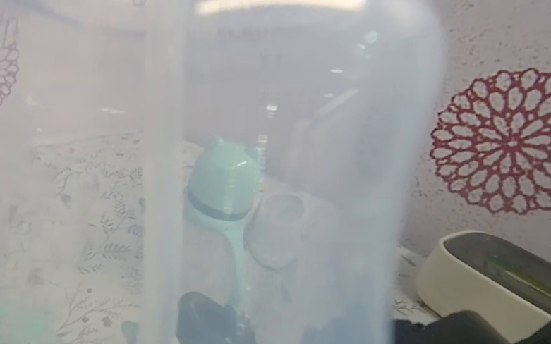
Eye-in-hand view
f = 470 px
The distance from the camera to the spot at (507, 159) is 74.4 centimetres.
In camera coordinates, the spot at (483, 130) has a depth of 74.9 centimetres.
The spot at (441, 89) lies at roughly 76.4 centimetres from the camera.
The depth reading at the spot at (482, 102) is 74.5 centimetres.
